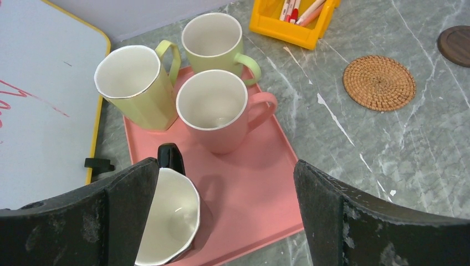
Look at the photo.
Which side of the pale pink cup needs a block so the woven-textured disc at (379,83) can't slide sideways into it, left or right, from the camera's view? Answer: right
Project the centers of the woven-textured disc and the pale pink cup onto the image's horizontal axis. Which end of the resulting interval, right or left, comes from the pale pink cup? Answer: left
